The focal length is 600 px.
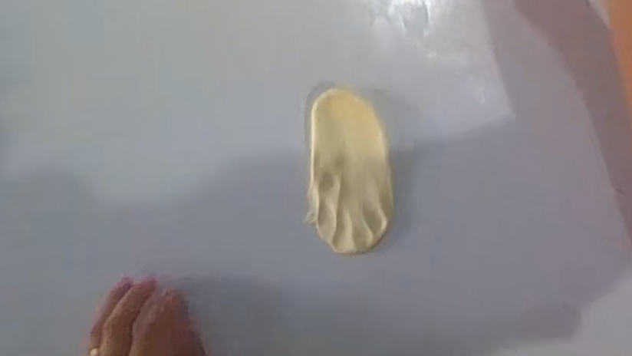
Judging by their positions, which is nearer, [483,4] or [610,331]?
[610,331]

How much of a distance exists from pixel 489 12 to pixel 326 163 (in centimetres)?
18.4

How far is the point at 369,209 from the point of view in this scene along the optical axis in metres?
0.48

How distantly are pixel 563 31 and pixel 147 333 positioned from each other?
40.3cm

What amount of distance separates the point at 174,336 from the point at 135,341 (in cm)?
3.0

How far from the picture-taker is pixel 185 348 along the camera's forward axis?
472mm

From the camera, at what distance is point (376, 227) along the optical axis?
48.3 cm

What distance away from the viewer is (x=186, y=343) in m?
0.47

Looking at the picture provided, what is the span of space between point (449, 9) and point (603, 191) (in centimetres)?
19.2

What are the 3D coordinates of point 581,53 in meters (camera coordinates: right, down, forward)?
(0.211, -0.099, 0.476)

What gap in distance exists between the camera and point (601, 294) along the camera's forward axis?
45.7 cm

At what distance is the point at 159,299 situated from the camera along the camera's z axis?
47.4 centimetres

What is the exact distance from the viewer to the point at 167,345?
0.46 meters

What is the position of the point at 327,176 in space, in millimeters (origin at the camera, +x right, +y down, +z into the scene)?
(10, -1, 492)

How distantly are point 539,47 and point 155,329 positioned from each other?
0.38 metres

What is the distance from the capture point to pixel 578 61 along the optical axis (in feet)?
1.56

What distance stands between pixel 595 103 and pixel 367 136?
0.18m

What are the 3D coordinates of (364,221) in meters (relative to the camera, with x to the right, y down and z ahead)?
(0.039, 0.035, 0.484)

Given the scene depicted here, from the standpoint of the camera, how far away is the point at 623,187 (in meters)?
0.46
